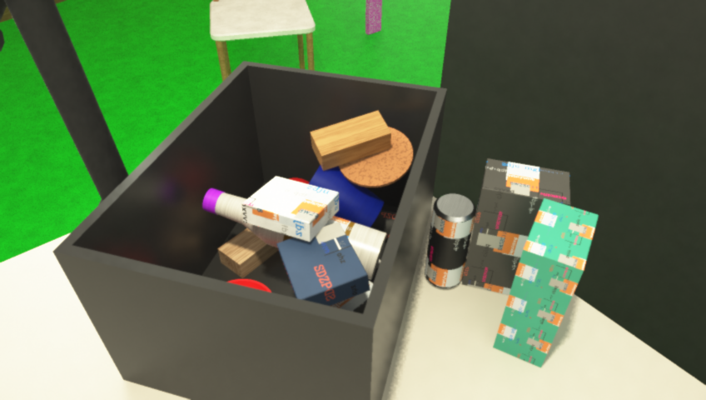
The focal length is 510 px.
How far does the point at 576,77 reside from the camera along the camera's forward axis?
37.30 inches

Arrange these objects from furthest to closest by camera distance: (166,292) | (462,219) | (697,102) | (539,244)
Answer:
1. (697,102)
2. (462,219)
3. (539,244)
4. (166,292)

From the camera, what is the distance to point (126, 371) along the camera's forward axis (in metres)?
0.589

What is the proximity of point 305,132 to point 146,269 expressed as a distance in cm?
39.7

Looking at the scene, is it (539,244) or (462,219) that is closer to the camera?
(539,244)

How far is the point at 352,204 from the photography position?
0.675m

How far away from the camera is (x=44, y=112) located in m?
2.525

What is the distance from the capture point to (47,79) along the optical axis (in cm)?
52.9

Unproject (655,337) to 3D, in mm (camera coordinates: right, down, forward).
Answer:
(618, 280, 1049)

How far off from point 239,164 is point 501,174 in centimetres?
38.7

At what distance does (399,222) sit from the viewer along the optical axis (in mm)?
494

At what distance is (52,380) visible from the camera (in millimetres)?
608

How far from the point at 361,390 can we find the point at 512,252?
0.289 meters

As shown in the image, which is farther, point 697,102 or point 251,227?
point 697,102

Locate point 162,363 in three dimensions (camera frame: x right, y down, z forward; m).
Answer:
(-0.204, 0.175, 0.550)

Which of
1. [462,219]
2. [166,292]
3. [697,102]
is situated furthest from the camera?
[697,102]

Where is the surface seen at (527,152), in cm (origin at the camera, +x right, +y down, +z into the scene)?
(37.7, -10.2, 111.1)

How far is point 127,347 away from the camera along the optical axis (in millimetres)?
549

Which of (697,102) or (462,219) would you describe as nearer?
(462,219)

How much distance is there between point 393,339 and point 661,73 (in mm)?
625

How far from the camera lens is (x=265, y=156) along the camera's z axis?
84.8 cm

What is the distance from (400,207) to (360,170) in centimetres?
17.7

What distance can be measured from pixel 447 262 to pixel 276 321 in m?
0.305
